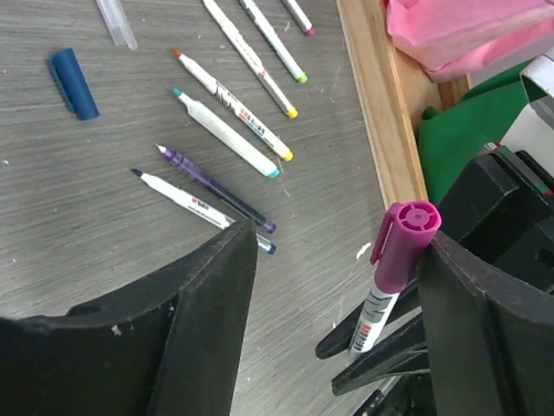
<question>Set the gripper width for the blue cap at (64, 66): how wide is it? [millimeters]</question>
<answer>approximately 16 mm</answer>
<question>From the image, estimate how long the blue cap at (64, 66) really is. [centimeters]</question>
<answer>approximately 4.1 cm</answer>
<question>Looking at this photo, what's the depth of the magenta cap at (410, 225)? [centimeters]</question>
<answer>approximately 11.8 cm</answer>
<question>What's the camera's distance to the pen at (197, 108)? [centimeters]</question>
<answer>approximately 32.0 cm</answer>
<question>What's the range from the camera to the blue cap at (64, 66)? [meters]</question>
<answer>approximately 0.250 m</answer>
